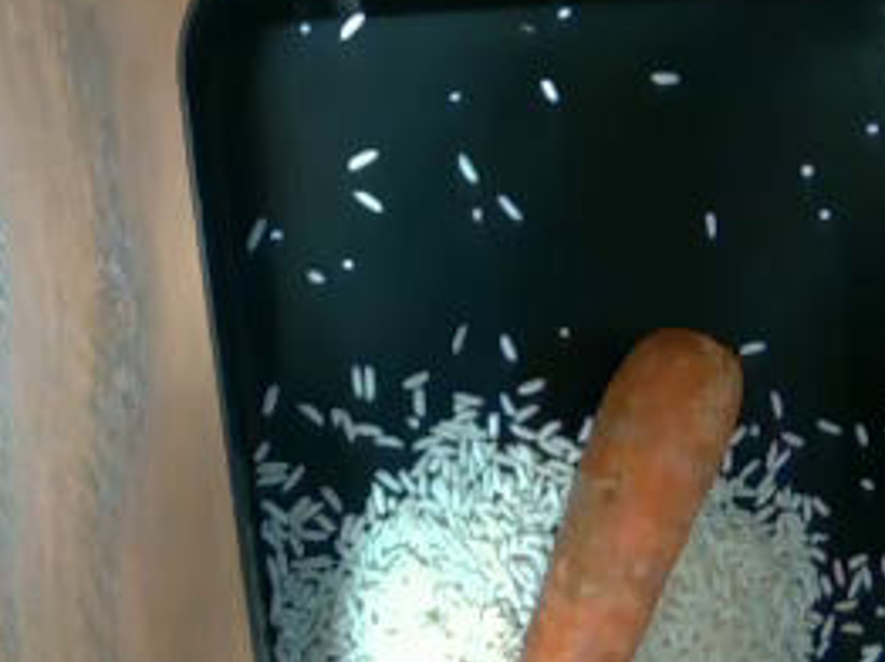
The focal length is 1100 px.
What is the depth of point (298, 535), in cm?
23.2
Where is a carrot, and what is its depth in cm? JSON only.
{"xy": [670, 413], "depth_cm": 22.2}
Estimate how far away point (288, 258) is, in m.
0.23
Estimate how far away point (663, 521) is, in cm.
22.4
